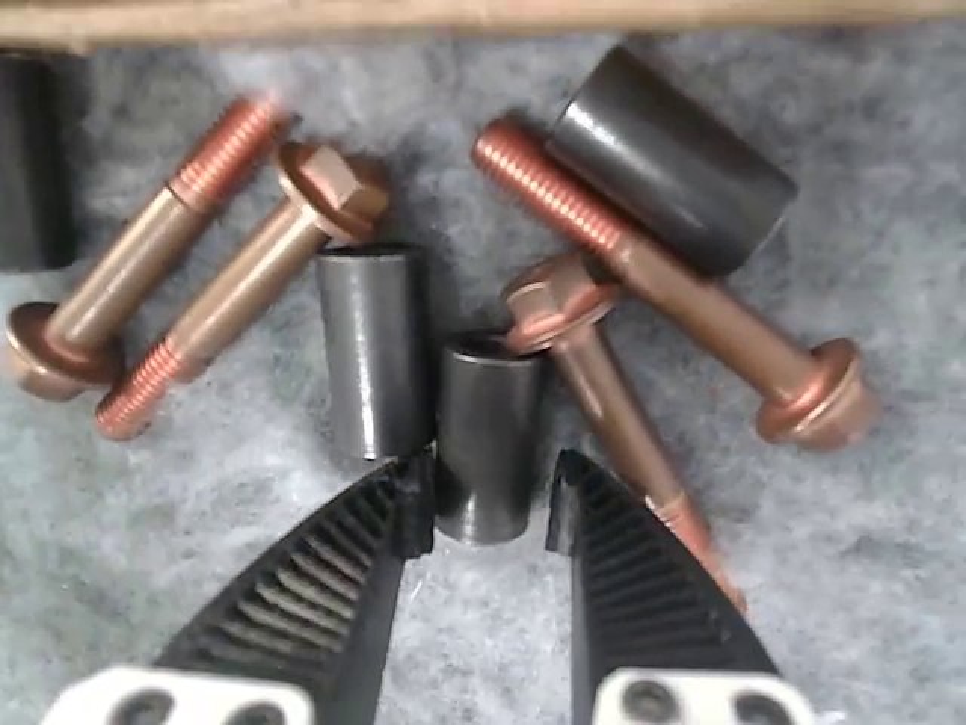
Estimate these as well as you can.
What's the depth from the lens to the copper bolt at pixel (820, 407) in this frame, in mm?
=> 104 millimetres
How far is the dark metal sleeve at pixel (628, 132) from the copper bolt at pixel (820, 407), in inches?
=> 2 inches
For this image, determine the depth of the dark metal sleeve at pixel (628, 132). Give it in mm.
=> 99 millimetres
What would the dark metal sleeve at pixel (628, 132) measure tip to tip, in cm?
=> 3 centimetres
